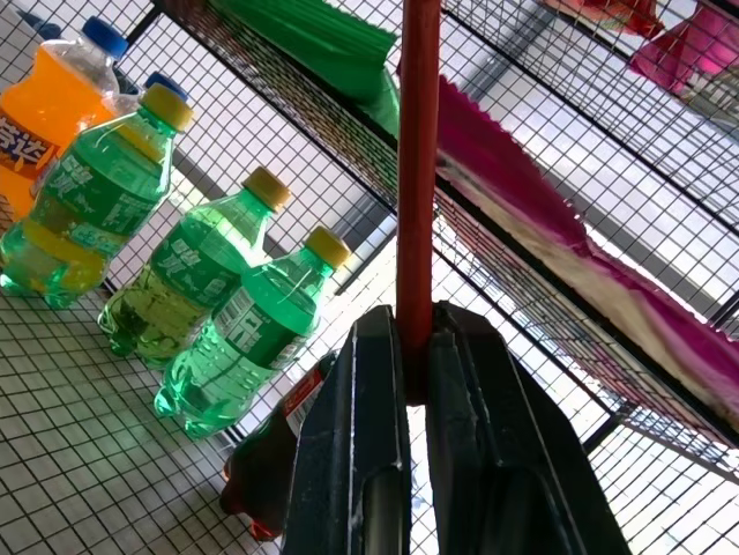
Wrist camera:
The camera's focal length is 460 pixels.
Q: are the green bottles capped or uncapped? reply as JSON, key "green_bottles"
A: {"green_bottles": "capped"}
Q: Which has the larger depth value, the point at (417, 139) or pixel (102, 228)?
A: pixel (102, 228)
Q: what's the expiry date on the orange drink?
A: Can't tell from the photo.
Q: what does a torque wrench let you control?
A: How tightly a fastener is turned.
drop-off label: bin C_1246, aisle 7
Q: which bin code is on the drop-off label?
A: The bin code is C_1246.
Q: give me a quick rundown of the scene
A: The view looks into a black wire mesh rack with several plastic drink bottles on the left, some green with yellow caps and some orange with blue caps. Colourful packets sit on other mesh shelves, including green and magenta ones. A dark gripper is in the foreground with a red rod between its jaws.
